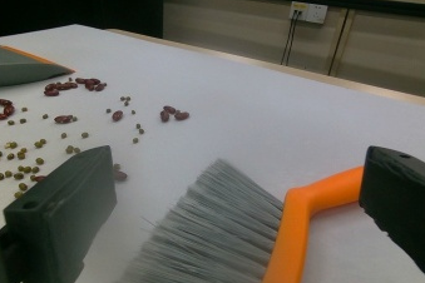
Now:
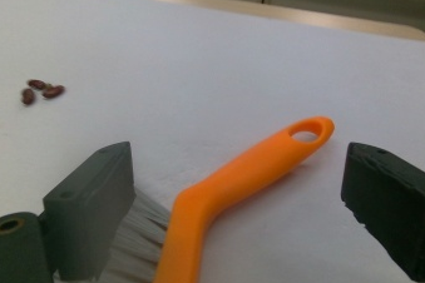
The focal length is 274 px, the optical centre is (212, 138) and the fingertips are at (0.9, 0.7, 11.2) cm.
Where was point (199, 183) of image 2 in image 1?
[302, 187]
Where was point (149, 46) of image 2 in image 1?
[247, 96]
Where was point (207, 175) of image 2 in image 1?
[307, 184]
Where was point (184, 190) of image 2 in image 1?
[292, 188]
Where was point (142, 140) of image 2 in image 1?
[248, 157]
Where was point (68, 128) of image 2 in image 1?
[194, 140]
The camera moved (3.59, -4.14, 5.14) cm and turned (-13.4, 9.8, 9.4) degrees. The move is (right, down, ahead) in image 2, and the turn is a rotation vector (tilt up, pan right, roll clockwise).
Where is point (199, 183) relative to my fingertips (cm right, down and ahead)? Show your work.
In image 1: (302, 187)
Lens distortion: small
Without the rotation = (302, 187) rotated by (13.4, -9.8, -9.4) degrees = (253, 111)
Disparity in y = 111 − 183 = -72 px
Pixels from centre = 111 − 138 = -27 px
Depth = (focal length × move down − pixels from centre × move ahead) / disparity = (274 × (-4.14) − (-27) × 5.14) / (-72) = (-1134.36 − (-138.78)) / (-72) = -995.58 / (-72) = 13.8 cm
Right of the camera = (x − centre x) × depth / focal length = (199 − 212) × 13.8 / 274 = -0.7 cm
Down from the camera = (y − centre y) × depth / focal length = (183 − 138) × 13.8 / 274 = 2.3 cm
Offset = (right, down, depth) − fingertips = (-0.7, 2.3, 13.8) − (0.9, 0.7, 11.2) = (-1.6, 1.6, 2.6) cm
Would closing now pinch that exact spot? no
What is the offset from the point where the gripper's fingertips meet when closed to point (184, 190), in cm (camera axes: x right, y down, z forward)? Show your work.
In image 1: (292, 188)
Lens distortion: small
Without the rotation = (292, 188) rotated by (13.4, -9.8, -9.4) degrees = (244, 114)
Disparity in y = 114 − 190 = -76 px
Pixels from centre = 114 − 138 = -24 px
Depth = (focal length × move down − pixels from centre × move ahead) / disparity = (274 × (-4.14) − (-24) × 5.14) / (-76) = (-1134.36 − (-123.36)) / (-76) = -1011 / (-76) = 13.3 cm
Right of the camera = (x − centre x) × depth / focal length = (184 − 212) × 13.3 / 274 = -1.4 cm
Down from the camera = (y − centre y) × depth / focal length = (190 − 138) × 13.3 / 274 = 2.5 cm
Offset = (right, down, depth) − fingertips = (-1.4, 2.5, 13.3) − (0.9, 0.7, 11.2) = (-2.3, 1.8, 2.1) cm
Would closing now pinch that exact spot? no
